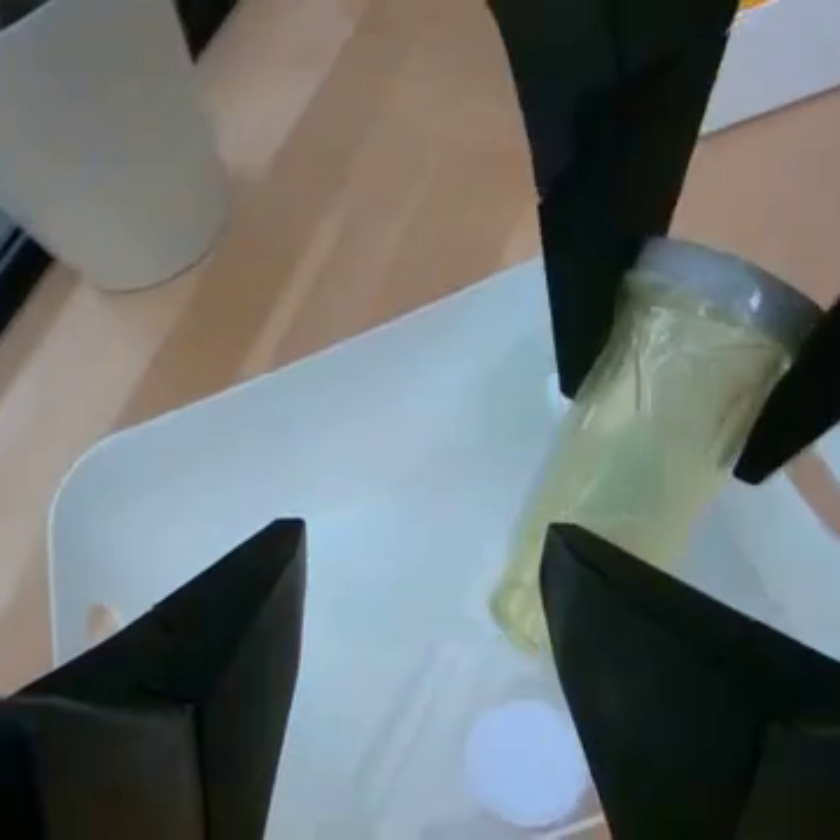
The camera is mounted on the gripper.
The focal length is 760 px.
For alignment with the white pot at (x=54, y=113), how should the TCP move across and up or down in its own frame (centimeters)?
left 12.6 cm, then up 7.0 cm

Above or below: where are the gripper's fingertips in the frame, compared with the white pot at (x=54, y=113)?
below

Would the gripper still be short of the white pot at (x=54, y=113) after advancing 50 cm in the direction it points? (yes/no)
no

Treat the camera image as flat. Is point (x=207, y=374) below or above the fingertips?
above

